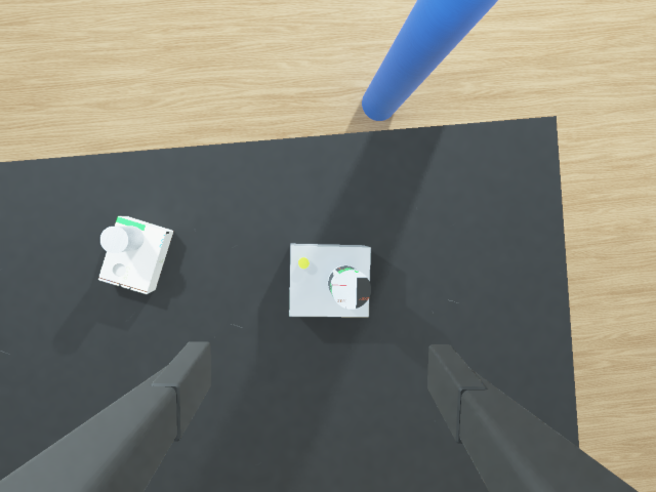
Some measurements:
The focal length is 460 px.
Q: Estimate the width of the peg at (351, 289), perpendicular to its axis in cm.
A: 3.8 centimetres.
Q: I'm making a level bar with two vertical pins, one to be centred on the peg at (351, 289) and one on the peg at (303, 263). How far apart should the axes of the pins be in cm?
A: 5.0 centimetres.
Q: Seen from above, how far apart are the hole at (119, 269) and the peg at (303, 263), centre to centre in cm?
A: 20.0 centimetres.
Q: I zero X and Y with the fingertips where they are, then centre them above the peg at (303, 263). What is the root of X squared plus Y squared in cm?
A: 0.5 centimetres.
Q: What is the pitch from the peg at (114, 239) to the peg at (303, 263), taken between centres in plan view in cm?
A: 18.8 centimetres.
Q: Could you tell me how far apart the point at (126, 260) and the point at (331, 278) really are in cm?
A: 22.6 centimetres.
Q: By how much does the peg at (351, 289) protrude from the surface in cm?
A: 5.4 centimetres.
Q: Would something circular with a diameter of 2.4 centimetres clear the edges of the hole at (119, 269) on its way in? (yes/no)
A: No.
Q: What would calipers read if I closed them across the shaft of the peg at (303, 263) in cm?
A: 1.2 centimetres.
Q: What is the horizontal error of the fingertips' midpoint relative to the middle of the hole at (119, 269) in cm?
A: 19.5 centimetres.
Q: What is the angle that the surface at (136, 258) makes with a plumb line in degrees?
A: 90 deg.
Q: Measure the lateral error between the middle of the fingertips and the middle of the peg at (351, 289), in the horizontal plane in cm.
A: 5.4 centimetres.
